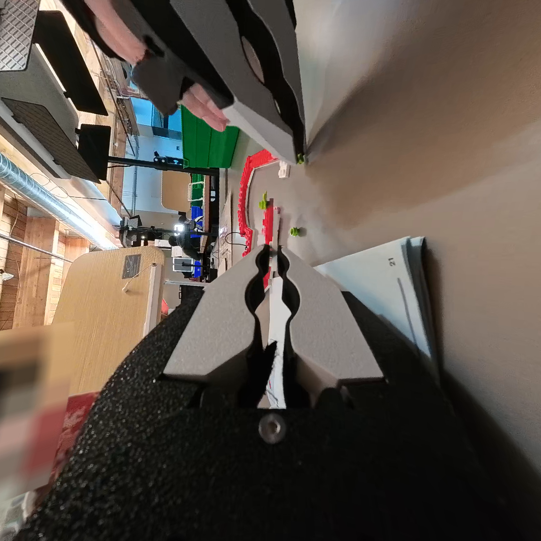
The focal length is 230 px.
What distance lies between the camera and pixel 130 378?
63mm

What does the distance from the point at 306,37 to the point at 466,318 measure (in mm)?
224

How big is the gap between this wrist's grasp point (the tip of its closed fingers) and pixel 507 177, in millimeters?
111

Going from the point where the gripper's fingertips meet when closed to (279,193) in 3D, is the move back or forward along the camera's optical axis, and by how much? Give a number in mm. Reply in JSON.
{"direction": "forward", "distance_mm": 71}

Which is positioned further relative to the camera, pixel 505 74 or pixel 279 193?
pixel 279 193

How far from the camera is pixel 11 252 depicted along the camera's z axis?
11.260 feet

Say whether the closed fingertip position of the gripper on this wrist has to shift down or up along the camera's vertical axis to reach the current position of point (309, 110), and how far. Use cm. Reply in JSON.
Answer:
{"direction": "up", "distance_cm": 10.4}

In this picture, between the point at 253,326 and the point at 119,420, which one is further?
the point at 253,326

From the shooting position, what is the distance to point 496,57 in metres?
0.06

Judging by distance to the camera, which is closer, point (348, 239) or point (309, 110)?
point (348, 239)

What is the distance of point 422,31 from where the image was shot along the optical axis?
85mm

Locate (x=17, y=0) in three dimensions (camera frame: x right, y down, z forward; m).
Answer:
(-0.437, -0.467, 0.392)

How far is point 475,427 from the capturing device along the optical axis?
0.07m

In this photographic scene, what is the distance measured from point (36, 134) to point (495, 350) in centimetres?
72.9

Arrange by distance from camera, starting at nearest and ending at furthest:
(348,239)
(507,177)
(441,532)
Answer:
(441,532), (507,177), (348,239)

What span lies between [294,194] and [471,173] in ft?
0.44

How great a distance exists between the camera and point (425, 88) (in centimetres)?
8.4

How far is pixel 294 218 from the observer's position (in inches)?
7.47

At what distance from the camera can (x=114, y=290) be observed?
0.55 metres

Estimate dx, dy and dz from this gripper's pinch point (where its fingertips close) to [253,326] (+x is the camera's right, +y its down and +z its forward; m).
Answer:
(-0.006, 0.035, -0.074)

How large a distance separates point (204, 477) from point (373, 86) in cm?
15.6

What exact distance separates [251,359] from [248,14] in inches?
6.44

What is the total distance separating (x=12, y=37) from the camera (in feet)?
1.22

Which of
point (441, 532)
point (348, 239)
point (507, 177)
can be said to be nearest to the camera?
point (441, 532)

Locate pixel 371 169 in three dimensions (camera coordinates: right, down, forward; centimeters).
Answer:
(4.8, -4.8, 10.8)

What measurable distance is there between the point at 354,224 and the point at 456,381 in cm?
7.7

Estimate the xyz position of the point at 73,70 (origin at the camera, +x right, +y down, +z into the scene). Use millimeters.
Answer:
(-462, -468, 531)
